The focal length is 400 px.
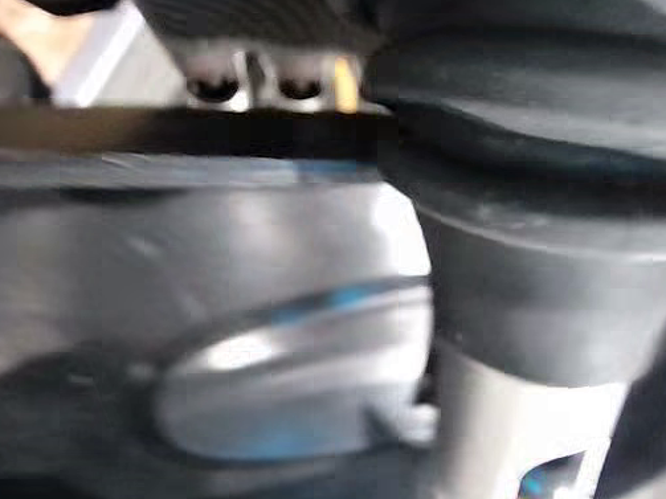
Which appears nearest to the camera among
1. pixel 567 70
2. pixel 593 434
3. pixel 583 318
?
pixel 567 70

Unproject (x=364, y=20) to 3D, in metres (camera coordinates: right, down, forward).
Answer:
(0.006, -0.047, 0.083)

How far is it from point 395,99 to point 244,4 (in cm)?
6.0

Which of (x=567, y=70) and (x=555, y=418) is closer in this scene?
(x=567, y=70)

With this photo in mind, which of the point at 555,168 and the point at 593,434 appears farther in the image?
the point at 593,434

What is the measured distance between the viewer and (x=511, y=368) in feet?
0.309

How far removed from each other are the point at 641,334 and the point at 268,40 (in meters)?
0.121

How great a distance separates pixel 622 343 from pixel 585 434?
0.124 feet

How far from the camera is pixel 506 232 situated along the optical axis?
0.065 meters

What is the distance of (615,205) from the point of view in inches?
2.33

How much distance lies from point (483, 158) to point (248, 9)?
3.15 inches

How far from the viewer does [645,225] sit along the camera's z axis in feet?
0.196

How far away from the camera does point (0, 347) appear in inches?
7.14

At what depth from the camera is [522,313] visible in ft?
0.270

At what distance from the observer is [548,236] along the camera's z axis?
0.201 feet

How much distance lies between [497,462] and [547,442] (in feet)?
0.087

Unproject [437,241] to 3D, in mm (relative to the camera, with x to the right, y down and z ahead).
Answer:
(22, -2, 87)

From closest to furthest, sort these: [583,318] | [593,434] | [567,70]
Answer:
1. [567,70]
2. [583,318]
3. [593,434]

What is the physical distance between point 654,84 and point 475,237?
3.3 cm

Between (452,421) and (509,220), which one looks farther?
(452,421)

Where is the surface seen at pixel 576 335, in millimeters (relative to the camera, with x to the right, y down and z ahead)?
(49, 17, 82)

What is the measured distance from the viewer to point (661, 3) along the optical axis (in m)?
0.049

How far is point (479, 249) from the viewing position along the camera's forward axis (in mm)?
78
